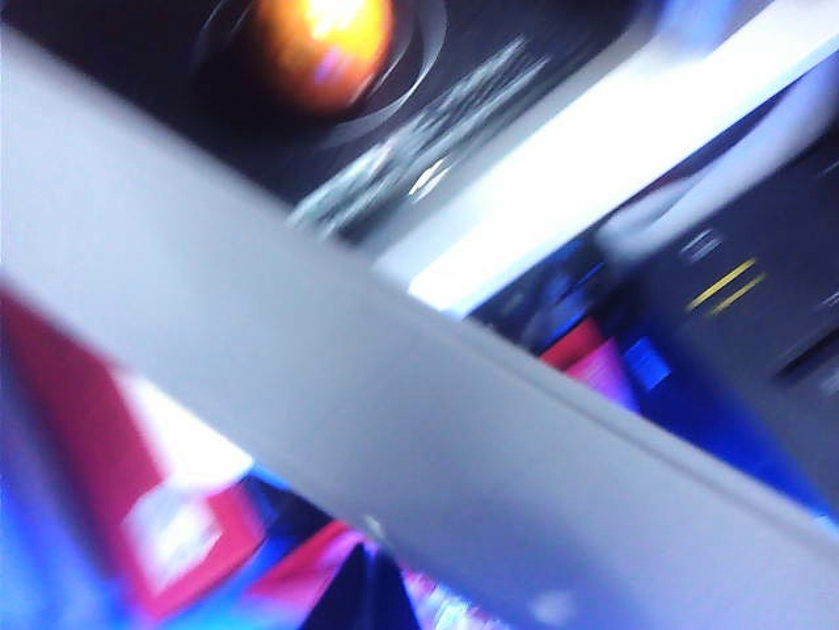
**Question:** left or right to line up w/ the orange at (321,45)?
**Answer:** left

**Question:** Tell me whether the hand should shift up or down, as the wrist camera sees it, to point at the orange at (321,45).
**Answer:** up

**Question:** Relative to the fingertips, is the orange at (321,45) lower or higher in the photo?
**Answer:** higher

